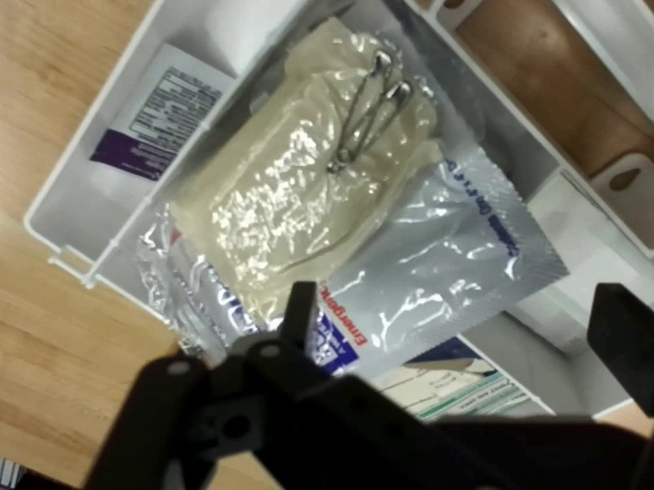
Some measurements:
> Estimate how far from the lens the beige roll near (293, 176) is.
168mm
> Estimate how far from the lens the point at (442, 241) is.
167mm
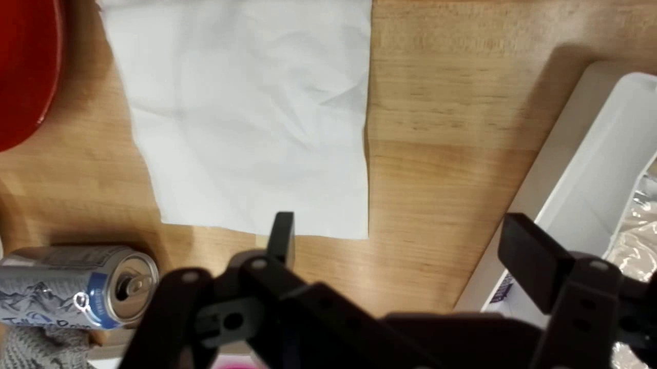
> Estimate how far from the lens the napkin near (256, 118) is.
243mm
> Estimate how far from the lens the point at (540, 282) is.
131mm
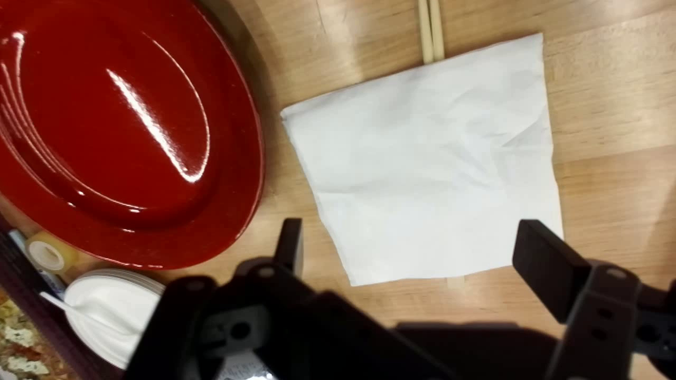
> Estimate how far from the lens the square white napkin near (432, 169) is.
268mm
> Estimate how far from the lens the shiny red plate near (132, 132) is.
315mm
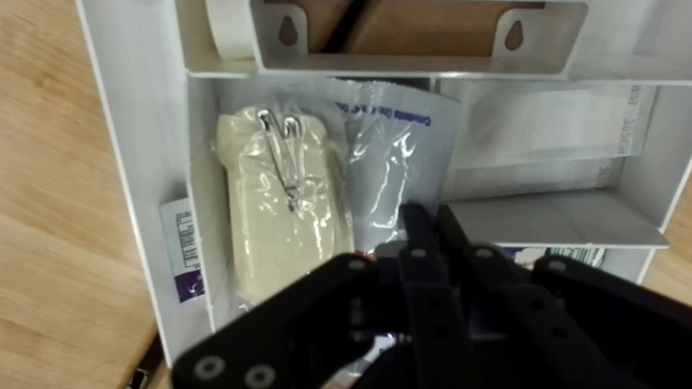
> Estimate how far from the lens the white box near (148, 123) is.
186mm
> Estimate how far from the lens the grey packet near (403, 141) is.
155mm
